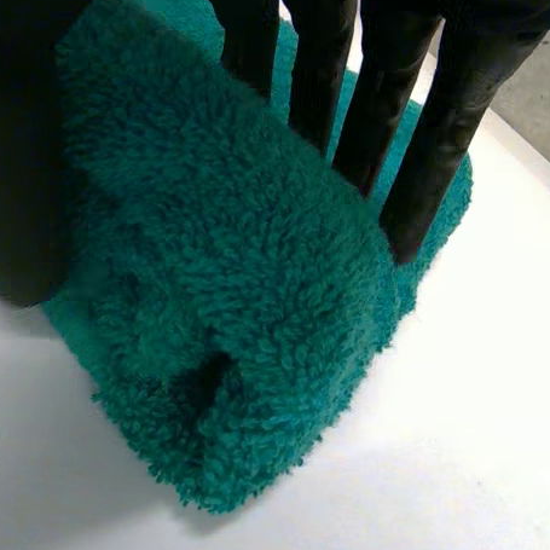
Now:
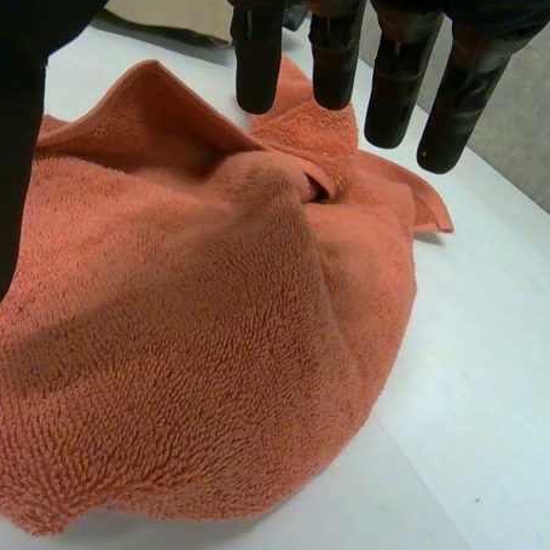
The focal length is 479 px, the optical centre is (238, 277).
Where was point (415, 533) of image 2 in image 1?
[517, 522]
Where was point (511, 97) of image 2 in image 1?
out of view
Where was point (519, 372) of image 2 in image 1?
out of view
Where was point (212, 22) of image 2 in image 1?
out of view
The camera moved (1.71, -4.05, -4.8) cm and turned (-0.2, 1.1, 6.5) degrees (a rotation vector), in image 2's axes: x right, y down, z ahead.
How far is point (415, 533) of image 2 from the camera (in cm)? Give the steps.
Same point in image 1: (517, 522)
Lens distortion: small
With the camera's turn undone = (517, 522) rotated by (0.2, -1.1, -6.5) degrees = (530, 485)
Shift in x = 530 - 415 = 115 px
Pixels from centre = 530 - 238 = 292 px
Depth = (focal length * move right - pixels from centre * move ahead) / shift = (479 * 1.71 - 292 * (-4.8)) / 115 = (819.09 - (-1401.6)) / 115 = 2220.69 / 115 = 19.3 cm
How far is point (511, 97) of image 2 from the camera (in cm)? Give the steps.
Same point in image 1: out of view, so can't triangulate
Depth ≈ 66.1 cm
